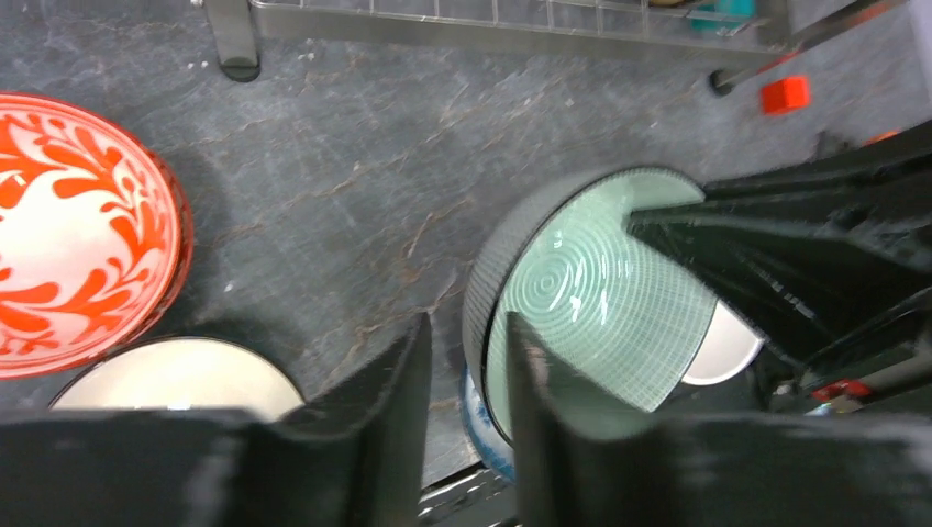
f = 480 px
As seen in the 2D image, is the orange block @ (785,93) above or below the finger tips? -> above
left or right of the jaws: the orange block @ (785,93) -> right
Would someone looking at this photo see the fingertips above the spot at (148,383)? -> yes
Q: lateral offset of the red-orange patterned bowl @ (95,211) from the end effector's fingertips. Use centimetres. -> 18.5 cm left
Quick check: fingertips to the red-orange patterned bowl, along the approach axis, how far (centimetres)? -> 9.0 cm
